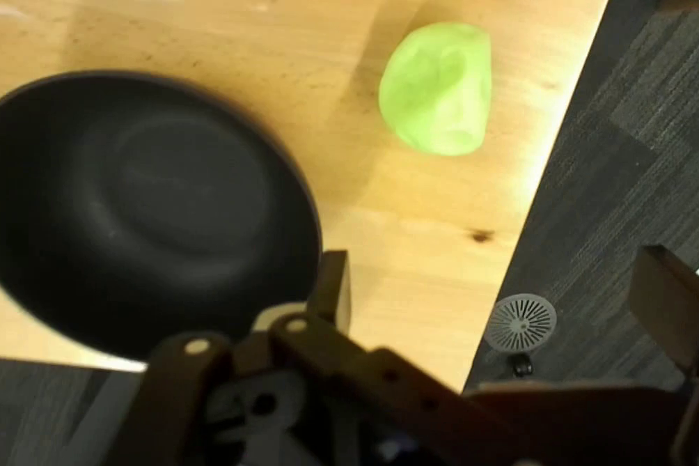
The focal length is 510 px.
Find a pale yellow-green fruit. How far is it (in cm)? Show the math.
Pixel: (437, 90)
Endpoints: (379, 84), (491, 91)
Apparent span = sqrt((491 - 379)^2 + (91 - 84)^2) = 112 px
True span: about 5.8 cm
Depth = focal length * true span / apparent span = 510 * 5.8 / 112 = 26.4 cm
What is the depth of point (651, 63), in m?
1.099
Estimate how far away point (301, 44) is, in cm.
27.7
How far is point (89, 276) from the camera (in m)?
0.301
